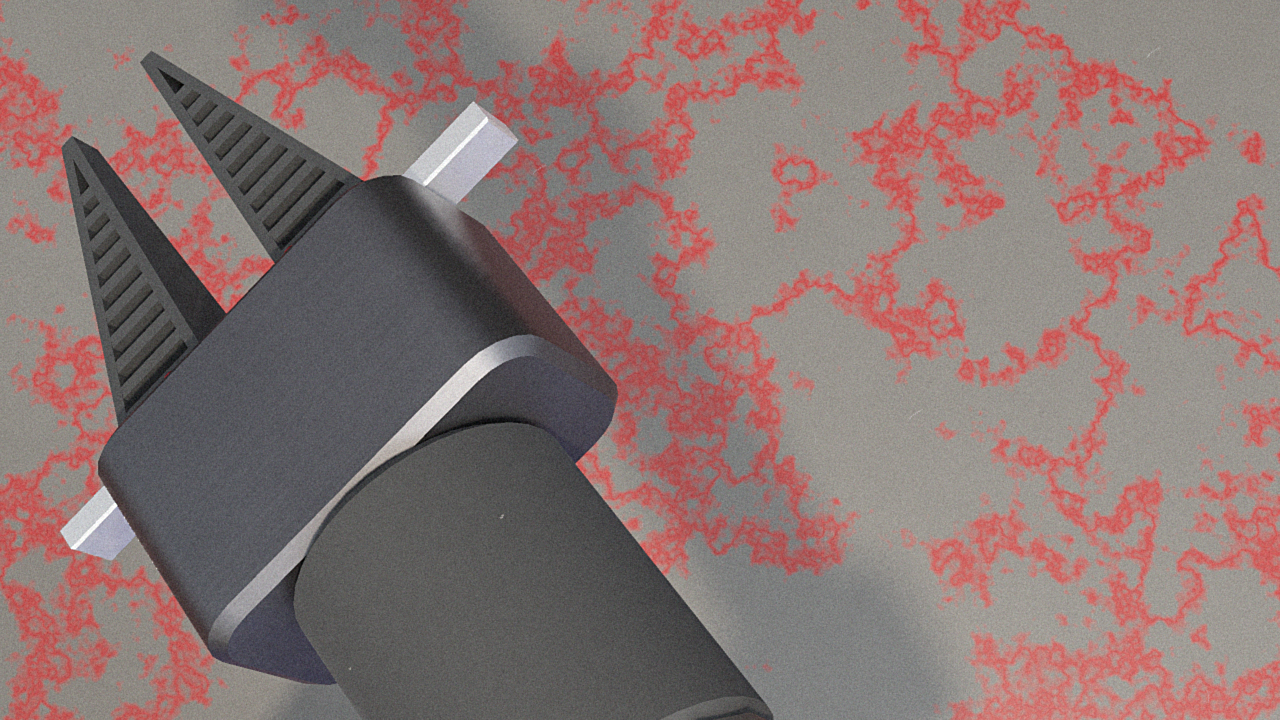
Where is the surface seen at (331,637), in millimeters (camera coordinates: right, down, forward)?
(-54, 49, 394)

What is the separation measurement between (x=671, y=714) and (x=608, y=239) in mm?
1299

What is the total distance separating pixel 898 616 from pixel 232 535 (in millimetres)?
1228

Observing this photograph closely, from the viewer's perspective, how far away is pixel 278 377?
1.352 ft

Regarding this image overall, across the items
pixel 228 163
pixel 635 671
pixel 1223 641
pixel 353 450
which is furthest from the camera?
pixel 1223 641

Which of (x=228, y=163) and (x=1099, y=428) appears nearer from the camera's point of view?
(x=228, y=163)

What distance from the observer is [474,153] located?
436 millimetres

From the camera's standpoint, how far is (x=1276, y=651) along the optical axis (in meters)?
1.592

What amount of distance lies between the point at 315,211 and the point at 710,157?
4.058 feet

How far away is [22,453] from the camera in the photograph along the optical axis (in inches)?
63.93

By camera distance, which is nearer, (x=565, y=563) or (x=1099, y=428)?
(x=565, y=563)

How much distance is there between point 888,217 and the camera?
165.5cm

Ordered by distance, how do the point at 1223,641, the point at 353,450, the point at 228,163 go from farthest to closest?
the point at 1223,641, the point at 228,163, the point at 353,450

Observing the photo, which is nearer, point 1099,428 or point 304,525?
point 304,525

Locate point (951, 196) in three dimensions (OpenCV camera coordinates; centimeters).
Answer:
(23.1, -12.1, 165.8)

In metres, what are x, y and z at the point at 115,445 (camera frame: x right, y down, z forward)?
(-0.100, 0.016, 0.426)

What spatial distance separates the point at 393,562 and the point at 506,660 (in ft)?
0.095

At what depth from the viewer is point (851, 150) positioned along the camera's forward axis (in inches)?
65.56

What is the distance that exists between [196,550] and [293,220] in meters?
0.069

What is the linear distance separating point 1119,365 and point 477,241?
1264 millimetres

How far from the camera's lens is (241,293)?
164.6 cm

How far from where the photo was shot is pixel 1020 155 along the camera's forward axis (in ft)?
5.459

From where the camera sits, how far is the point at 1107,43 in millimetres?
1681
